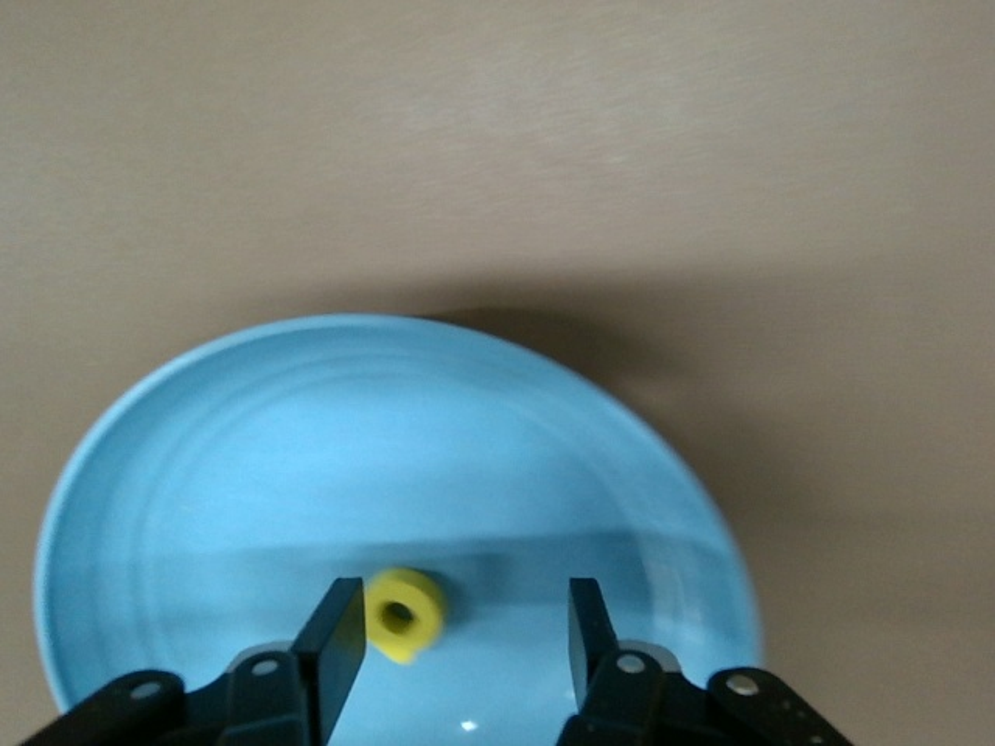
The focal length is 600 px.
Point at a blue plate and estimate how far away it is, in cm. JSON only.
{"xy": [299, 454], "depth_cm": 17.1}
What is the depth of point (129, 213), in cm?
16.3
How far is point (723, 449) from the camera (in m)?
0.166
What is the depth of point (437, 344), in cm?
14.7
